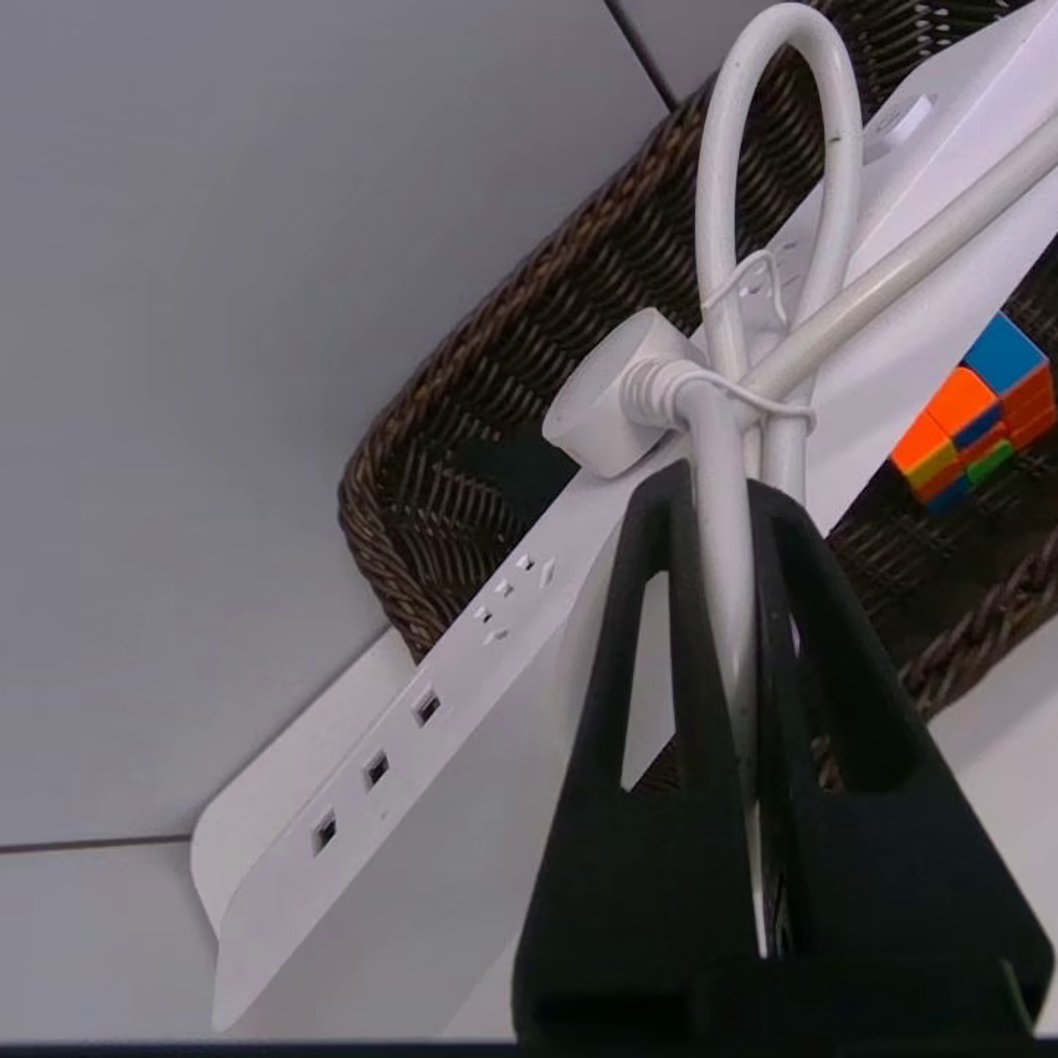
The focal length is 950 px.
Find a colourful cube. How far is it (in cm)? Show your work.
Pixel: (988, 416)
Opposite edges: (923, 501), (1039, 352)
Size in the image = √((1039 - 923)² + (501 - 352)²) = 189 px
Physical size ≈ 6.3 cm
Distance from the camera = focal length × physical size / size in the image = 950 × 6.3 / 189 = 31.7 cm
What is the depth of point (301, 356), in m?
0.321
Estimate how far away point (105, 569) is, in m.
0.339
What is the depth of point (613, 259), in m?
0.335
